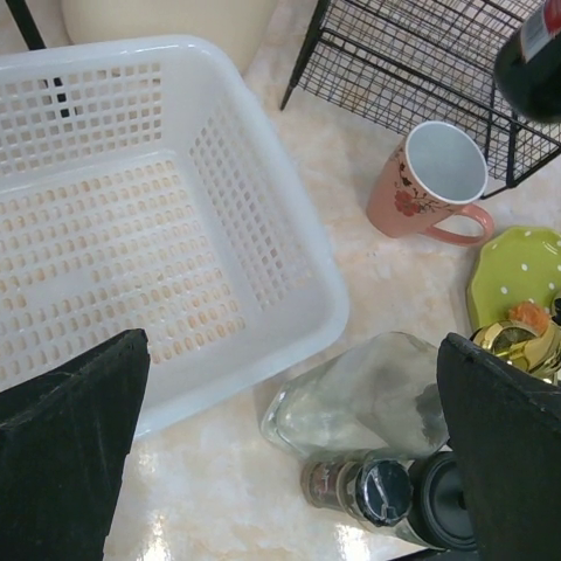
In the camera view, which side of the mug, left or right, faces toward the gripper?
left
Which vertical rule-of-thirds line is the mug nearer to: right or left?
right
